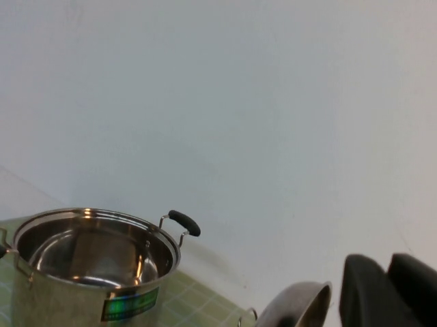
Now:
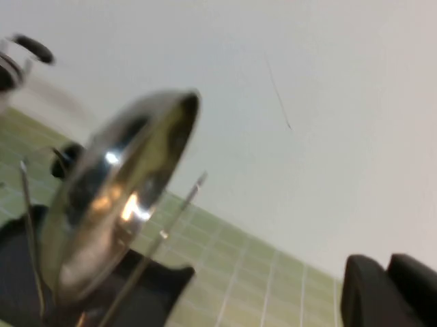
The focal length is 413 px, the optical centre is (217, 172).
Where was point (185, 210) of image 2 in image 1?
out of view
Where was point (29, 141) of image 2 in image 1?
[186, 299]
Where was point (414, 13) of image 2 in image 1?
out of view
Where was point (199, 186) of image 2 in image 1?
out of view
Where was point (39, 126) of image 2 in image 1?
[193, 282]
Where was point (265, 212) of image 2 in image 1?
out of view
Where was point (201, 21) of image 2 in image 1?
[330, 192]
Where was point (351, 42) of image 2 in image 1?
out of view
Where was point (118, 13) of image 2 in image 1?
[257, 188]
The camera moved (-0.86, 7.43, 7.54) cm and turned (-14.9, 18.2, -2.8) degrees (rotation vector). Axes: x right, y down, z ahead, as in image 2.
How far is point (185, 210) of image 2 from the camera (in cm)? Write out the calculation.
In image 1: out of view, so can't triangulate
Depth by eye ≈ 65.0 cm
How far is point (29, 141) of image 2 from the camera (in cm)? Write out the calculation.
In image 1: (186, 299)
Lens distortion: small
With the camera's turn undone = (186, 299) rotated by (14.9, -18.2, 2.8) degrees = (46, 187)
Parallax in y = 187 - 141 = 46 px
Pixels from centre = 187 - 172 = 15 px
Depth = (focal length × move down - pixels from centre × move ahead) / parallax = (413 × 7.43 - 15 × 7.54) / 46 = (3068.59 - 113.1) / 46 = 2955.49 / 46 = 64.2 cm
